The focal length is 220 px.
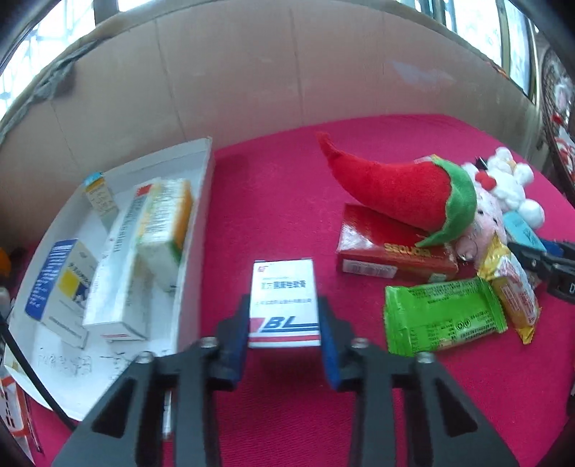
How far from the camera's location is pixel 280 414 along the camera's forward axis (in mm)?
92

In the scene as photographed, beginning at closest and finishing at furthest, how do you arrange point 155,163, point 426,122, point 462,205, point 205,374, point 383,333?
point 205,374
point 462,205
point 383,333
point 155,163
point 426,122

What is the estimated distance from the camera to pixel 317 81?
29.8 cm

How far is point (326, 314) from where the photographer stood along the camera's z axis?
96 mm

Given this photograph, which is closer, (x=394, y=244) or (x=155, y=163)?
(x=394, y=244)

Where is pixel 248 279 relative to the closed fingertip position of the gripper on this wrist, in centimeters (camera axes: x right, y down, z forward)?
(-2.6, -0.9, 2.2)

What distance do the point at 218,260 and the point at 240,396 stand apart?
4.02 inches

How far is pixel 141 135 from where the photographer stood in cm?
25.6

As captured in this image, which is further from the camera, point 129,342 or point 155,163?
point 155,163

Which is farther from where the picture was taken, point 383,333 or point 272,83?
point 272,83

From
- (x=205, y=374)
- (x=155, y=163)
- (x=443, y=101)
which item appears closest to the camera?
(x=205, y=374)

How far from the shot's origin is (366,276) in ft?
0.47

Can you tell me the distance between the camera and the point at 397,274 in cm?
13.0

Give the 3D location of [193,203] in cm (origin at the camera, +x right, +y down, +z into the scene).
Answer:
(-7.0, -3.0, 15.7)

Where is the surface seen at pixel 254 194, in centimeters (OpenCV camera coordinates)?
(-3.1, -5.0, 22.0)

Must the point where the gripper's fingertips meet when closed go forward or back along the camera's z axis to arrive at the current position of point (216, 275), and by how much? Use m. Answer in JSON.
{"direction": "forward", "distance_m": 0.027}

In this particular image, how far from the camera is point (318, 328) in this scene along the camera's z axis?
3.69 inches

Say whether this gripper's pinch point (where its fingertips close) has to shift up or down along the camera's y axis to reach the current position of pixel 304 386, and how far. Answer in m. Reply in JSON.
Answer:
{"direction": "down", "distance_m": 0.043}

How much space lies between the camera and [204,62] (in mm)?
221

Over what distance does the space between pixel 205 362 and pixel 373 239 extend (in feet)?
0.38

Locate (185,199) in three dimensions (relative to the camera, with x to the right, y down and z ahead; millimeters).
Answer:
(-71, -31, 144)

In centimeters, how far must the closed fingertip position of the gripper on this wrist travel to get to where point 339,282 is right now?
3.9

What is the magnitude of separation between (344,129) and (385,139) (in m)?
0.07

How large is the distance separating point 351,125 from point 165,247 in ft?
1.15

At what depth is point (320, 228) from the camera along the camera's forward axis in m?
0.18

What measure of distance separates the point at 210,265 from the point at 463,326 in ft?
0.60

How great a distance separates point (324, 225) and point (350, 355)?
0.12 m
